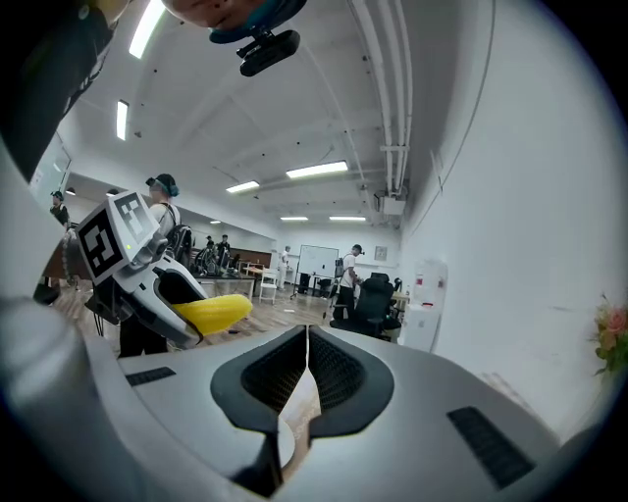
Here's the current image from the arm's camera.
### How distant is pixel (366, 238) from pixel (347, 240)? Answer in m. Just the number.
0.65

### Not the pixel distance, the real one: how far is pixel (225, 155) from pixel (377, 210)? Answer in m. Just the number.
4.33

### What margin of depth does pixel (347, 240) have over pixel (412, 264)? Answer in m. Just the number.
2.30

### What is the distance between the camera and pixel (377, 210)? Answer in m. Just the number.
3.77

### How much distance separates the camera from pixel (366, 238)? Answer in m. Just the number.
4.86

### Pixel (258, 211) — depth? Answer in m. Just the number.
4.95

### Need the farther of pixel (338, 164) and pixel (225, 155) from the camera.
pixel (225, 155)

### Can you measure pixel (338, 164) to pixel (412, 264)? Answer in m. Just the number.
2.37

